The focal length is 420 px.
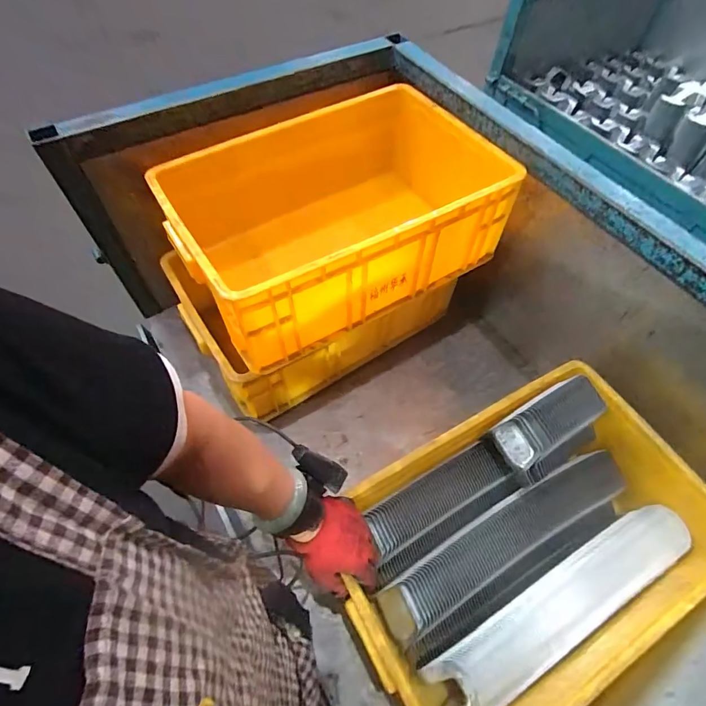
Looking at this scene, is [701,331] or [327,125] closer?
[701,331]

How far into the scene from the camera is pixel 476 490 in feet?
2.126

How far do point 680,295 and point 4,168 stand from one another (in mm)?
935

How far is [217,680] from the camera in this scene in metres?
0.217

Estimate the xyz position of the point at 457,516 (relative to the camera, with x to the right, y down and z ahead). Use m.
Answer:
(0.157, 0.247, 0.633)

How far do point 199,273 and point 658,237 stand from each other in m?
0.578

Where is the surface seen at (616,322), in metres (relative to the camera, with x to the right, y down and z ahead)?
(0.416, -0.048, 0.662)

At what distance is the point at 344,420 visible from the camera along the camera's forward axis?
0.789 metres

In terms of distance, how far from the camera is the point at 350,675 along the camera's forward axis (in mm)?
598

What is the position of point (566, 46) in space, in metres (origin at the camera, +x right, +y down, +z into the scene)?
(0.536, -0.767, 1.051)

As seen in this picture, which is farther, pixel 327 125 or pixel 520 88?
pixel 520 88

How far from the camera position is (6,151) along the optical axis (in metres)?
0.567

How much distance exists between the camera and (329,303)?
60.5cm

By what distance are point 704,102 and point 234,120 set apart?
1003mm

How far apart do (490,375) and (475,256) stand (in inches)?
10.46

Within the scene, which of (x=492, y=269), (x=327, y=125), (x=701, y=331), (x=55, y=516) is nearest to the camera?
(x=55, y=516)

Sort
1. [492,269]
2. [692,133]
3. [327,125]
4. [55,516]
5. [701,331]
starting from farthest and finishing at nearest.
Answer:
1. [692,133]
2. [492,269]
3. [327,125]
4. [701,331]
5. [55,516]

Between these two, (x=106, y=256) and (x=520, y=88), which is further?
(x=520, y=88)

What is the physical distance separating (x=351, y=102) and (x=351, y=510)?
634mm

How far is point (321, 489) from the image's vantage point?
0.499 metres

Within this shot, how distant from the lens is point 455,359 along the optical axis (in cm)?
86.8

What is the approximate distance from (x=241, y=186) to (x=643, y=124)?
980mm

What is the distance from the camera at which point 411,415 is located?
2.626 feet
